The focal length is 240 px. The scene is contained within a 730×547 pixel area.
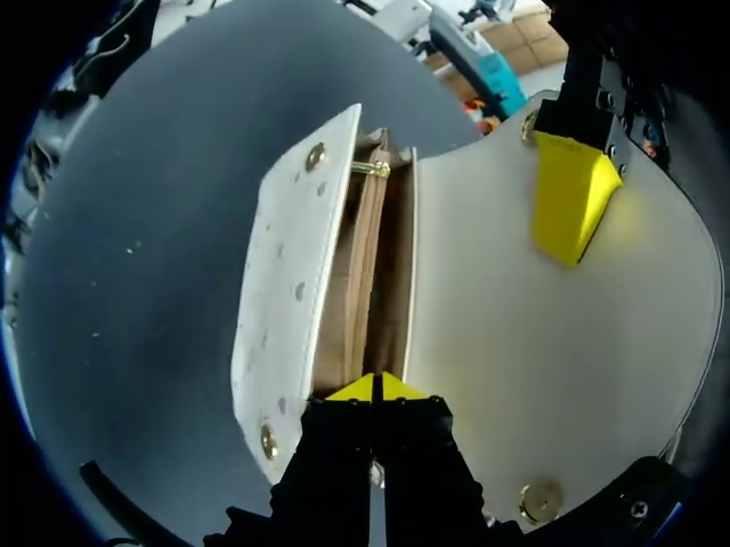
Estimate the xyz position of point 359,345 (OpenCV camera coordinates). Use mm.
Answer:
(-8, 29, 108)

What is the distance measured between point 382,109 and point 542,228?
0.347 metres

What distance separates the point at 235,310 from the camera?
0.569ft

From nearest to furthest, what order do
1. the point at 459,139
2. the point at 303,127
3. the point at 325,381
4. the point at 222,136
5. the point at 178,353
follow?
the point at 325,381, the point at 178,353, the point at 222,136, the point at 303,127, the point at 459,139

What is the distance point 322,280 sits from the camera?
0.094m

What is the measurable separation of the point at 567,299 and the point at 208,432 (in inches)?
10.02

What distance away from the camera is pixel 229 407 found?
0.519 feet

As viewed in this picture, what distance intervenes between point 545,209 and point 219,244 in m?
0.212

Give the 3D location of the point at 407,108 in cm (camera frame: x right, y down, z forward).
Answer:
(5.3, -31.1, 34.6)

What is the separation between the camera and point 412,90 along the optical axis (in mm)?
364

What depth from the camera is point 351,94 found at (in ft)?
0.870

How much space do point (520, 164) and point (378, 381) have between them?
11.6cm

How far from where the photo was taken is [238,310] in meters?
0.175

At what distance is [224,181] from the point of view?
0.167 metres

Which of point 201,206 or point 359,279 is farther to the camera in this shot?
point 201,206

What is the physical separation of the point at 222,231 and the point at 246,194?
0.134ft

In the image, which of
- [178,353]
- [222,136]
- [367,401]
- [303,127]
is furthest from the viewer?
[303,127]

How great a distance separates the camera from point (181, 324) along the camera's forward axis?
0.141m

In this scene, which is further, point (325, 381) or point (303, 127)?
point (303, 127)

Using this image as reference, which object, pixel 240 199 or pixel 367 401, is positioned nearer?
pixel 367 401

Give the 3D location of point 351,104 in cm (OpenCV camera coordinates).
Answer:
(-3.5, -24.6, 26.4)

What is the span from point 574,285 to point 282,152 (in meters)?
0.252

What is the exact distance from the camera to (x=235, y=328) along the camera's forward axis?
6.76 inches
